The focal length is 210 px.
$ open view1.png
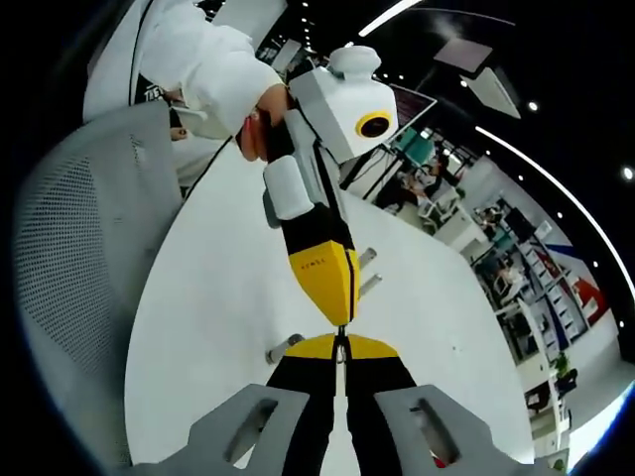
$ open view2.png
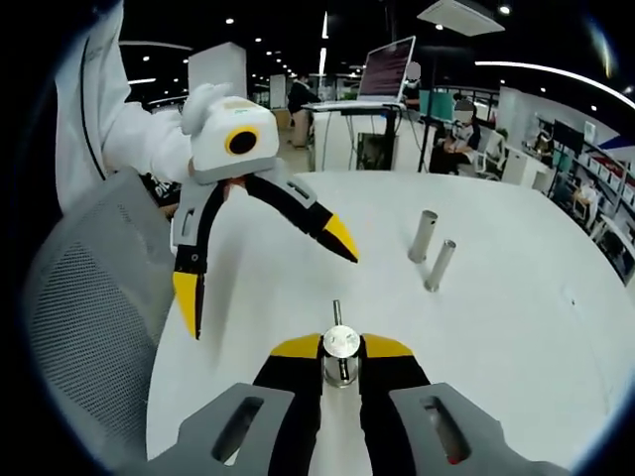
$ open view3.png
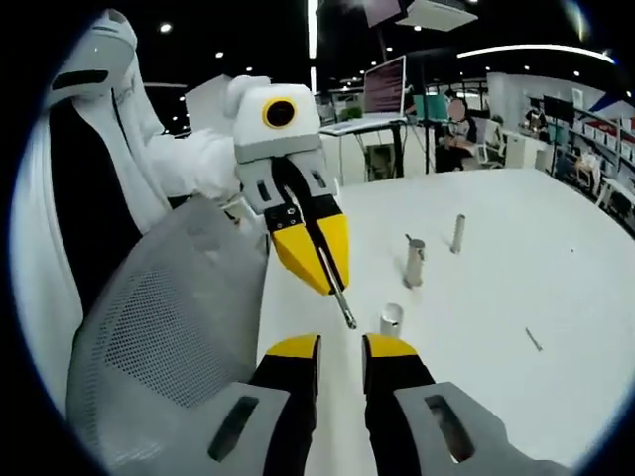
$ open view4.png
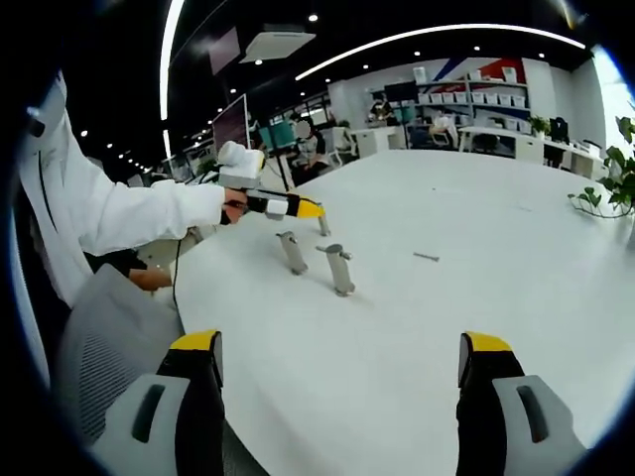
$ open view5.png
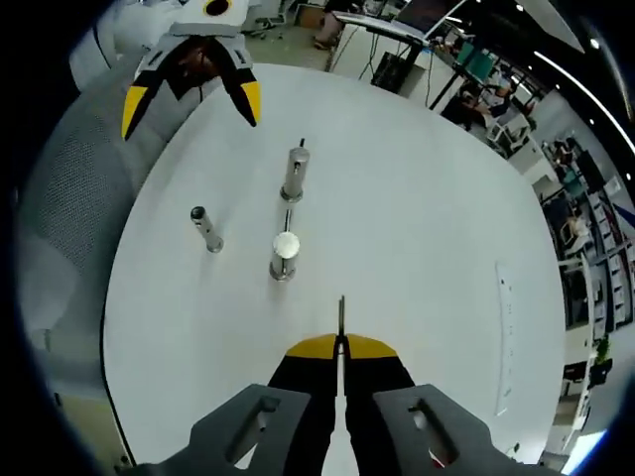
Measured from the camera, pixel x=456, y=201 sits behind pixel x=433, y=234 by 0.05 m.
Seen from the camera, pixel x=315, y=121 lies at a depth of 0.30 m.
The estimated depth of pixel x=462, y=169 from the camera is 0.37 m.
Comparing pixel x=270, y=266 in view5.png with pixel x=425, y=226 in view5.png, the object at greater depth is pixel x=425, y=226 in view5.png.
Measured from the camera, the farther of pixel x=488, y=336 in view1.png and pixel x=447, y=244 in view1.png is pixel x=447, y=244 in view1.png.
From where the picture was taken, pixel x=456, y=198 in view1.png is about 2.99 m away.
